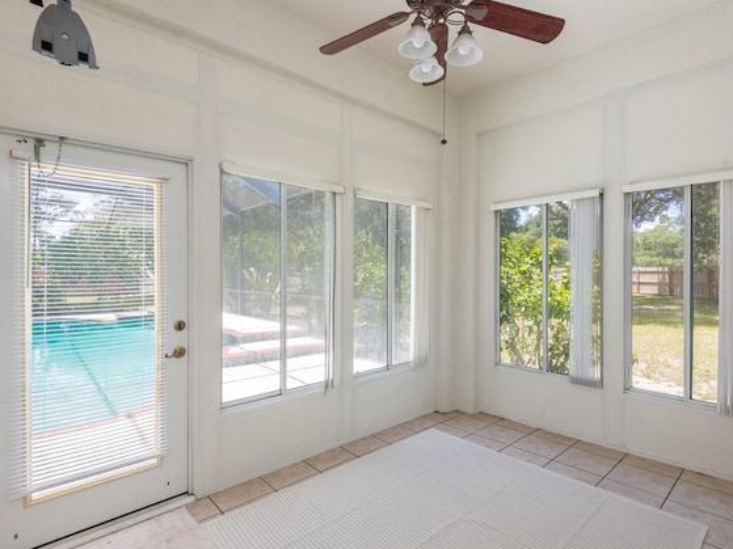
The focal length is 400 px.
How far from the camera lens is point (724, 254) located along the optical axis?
2.77 metres

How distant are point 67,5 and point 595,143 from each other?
142 inches

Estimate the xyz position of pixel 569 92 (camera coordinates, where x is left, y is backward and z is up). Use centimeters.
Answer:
(-176, -347, 158)

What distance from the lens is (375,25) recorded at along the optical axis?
2029mm

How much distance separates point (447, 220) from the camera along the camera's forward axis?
423 centimetres

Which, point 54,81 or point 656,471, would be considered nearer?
point 54,81

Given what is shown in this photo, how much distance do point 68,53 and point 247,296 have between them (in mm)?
1674

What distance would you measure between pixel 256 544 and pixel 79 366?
1.34 metres

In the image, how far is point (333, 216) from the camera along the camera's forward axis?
3.32m

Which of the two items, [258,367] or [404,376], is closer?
[258,367]

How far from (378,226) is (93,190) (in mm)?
2217

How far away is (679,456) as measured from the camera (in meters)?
2.98

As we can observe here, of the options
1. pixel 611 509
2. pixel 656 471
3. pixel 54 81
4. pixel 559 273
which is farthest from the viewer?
pixel 559 273

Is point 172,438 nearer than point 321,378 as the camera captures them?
Yes

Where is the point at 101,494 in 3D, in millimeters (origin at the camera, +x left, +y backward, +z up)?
(1465, -2227, -1220)

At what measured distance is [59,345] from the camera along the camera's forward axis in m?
2.12

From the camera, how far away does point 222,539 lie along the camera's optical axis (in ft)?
7.09

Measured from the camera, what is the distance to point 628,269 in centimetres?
326

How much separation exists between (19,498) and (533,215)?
163 inches

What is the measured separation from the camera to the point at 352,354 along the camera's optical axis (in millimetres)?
3468

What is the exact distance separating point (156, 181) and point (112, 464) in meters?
1.65

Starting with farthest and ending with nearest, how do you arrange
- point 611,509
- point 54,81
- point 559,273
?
point 559,273 > point 611,509 > point 54,81

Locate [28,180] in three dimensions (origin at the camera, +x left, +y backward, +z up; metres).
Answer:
(1.71, -2.03, 0.48)
